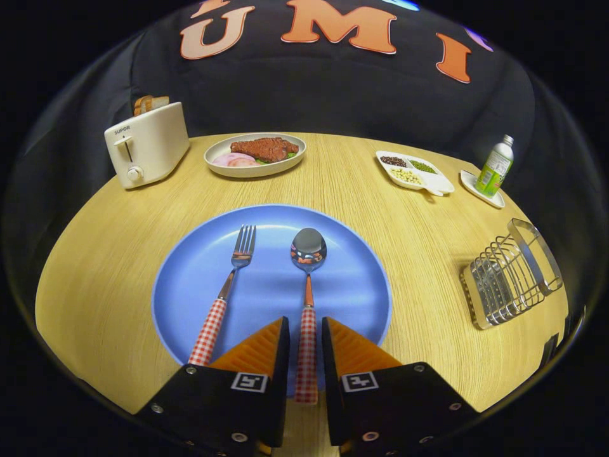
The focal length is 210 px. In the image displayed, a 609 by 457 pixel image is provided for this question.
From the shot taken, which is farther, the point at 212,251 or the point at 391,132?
the point at 391,132

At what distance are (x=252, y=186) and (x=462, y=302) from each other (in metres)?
0.342

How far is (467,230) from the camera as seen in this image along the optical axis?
26.1 centimetres

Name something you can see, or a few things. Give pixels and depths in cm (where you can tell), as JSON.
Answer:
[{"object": "bottle", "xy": [495, 166]}, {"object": "fork", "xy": [224, 295], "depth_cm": 15.4}, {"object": "toaster", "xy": [147, 145], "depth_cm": 25.9}, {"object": "counter", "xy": [104, 279]}, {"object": "divided tray", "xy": [413, 171], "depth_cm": 35.8}, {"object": "food dish", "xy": [255, 154], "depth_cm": 36.6}]

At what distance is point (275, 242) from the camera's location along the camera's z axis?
21.9 centimetres

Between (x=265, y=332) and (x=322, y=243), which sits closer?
(x=265, y=332)

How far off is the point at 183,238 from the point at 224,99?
2.186ft

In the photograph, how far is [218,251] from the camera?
203 millimetres

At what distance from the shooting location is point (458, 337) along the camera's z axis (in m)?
0.138

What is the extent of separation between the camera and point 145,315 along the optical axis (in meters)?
0.142

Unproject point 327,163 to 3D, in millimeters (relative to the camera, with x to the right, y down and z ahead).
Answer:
(45, -147, 390)

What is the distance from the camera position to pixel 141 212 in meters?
0.259

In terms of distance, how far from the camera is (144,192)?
30.3 cm

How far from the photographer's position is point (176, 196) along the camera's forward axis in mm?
293

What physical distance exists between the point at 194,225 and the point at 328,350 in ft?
0.756

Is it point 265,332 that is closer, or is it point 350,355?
point 350,355

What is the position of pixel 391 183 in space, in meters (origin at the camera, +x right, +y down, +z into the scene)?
(0.157, -0.094, 0.344)

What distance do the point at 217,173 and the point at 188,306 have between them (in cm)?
28.3
